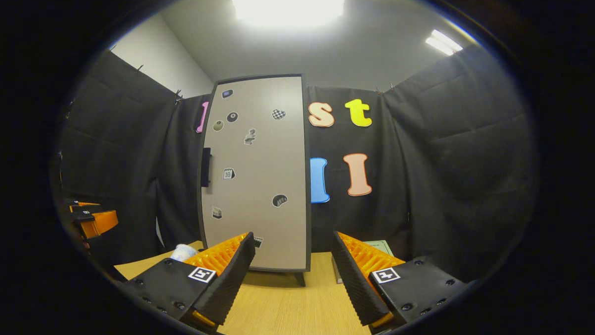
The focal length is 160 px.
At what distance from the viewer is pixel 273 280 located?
49.7 centimetres

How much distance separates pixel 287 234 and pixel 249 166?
0.834ft

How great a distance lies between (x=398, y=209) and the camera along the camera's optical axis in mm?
706

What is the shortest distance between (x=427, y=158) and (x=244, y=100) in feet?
2.831

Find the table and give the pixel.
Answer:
[284,313]

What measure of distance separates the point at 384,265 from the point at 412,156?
2.672 ft

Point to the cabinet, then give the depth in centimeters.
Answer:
(258, 184), 45.0 centimeters

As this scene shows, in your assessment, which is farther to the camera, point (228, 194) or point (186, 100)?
point (186, 100)

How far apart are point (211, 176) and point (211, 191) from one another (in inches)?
2.18

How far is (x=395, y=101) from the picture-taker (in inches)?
30.51

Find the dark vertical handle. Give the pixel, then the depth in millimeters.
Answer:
(206, 167), 438 millimeters

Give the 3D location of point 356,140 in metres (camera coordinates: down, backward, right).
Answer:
(-0.192, -0.929, 0.368)

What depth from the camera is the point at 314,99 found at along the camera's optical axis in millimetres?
1019

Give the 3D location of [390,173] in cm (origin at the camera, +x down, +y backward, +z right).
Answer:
(3.6, -77.9, 52.2)

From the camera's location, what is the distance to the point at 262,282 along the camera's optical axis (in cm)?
47.6

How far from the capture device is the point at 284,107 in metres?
0.480

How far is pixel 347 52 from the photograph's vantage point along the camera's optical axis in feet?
5.254

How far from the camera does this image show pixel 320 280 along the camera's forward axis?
50.2cm

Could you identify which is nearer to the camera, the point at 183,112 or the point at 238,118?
the point at 238,118

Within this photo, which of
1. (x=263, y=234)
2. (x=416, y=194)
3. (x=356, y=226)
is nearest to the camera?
(x=263, y=234)
